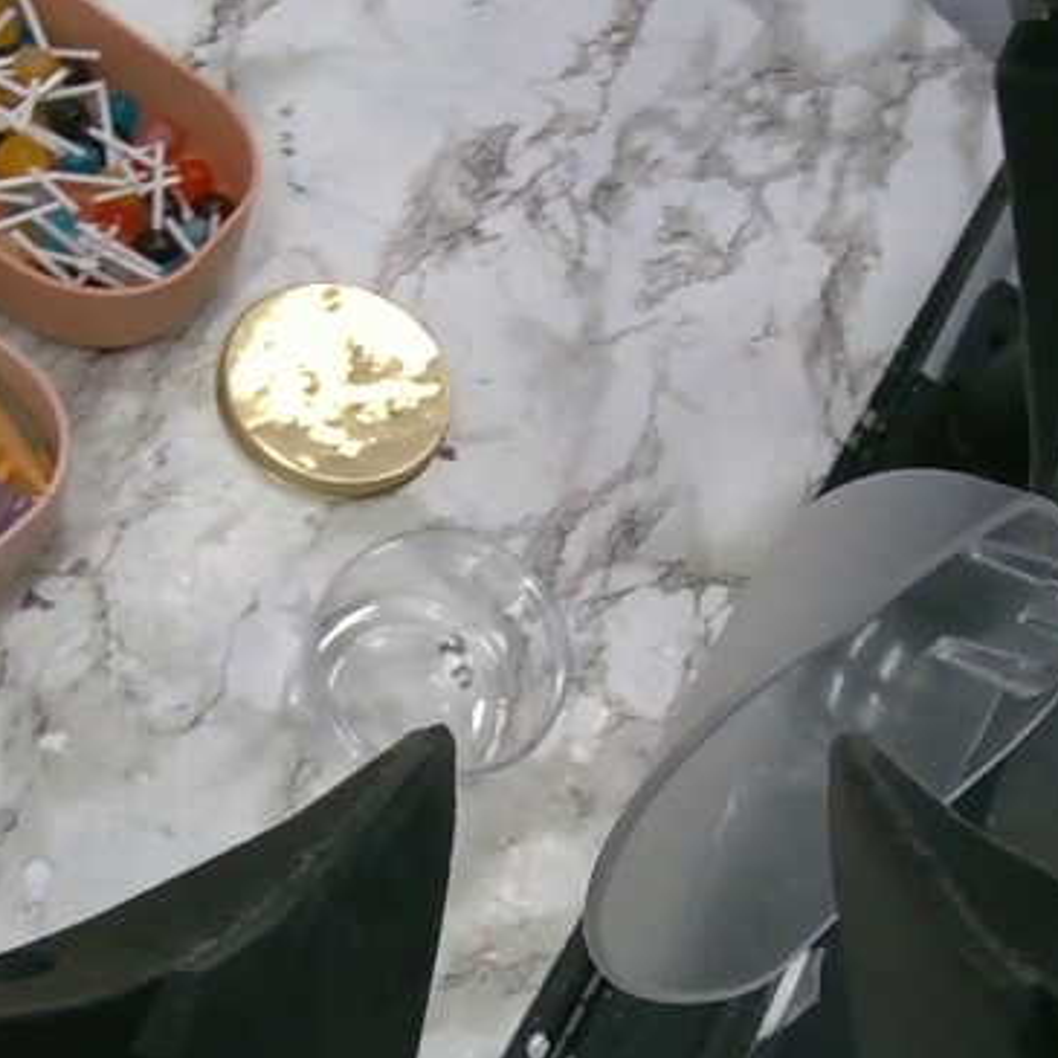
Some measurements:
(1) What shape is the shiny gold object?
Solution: It is round and flat, like a disc.
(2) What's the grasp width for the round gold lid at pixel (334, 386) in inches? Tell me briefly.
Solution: About 3.2 inches across.
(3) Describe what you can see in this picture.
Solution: Two dark gripper fingers reach over a marble-patterned surface with a clear round container, a shiny gold lid, a translucent plastic scoop-like vessel, and pinkish bowls, one of which holds colourful balls on white sticks.
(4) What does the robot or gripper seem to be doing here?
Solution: It seems to be handling a small clear container, perhaps to fill it or put a lid on it.
